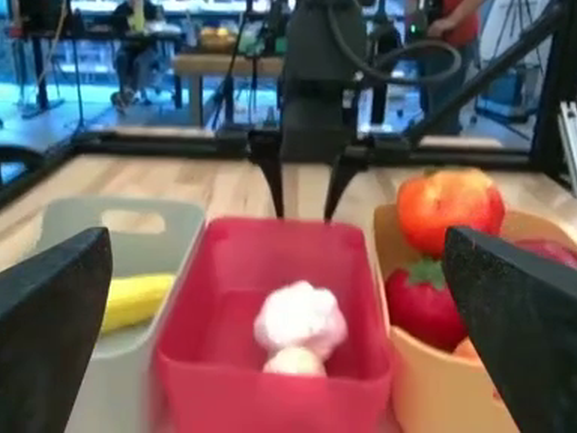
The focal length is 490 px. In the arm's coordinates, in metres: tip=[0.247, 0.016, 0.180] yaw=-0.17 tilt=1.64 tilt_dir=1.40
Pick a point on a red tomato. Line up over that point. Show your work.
Red tomato: at (424, 313)
Spot straight below the gripper: below the picture
Offset right in the picture ≈ 0.119 m
Offset up in the picture ≈ 0.183 m
Picture right, in the arm's axes = (cos(yaw), sin(yaw)) = (cos(-0.17), sin(-0.17)) = (0.986, -0.169)
Picture up, in the arm's axes = (-sin(yaw), cos(yaw)) = (0.169, 0.986)
Move = offset right × picture right + offset up × picture up = 0.119 × (0.986, -0.169) + 0.183 × (0.169, 0.986) = (0.148, 0.160) m
Goal = tip + move = (0.247, 0.016) + (0.148, 0.160) = (0.395, 0.176) m
Distance to move = √(0.148² + 0.160²) = 0.218 m
Lined up to begin with (within 0.02 m)? 0.218 ≥ 0.02, so no
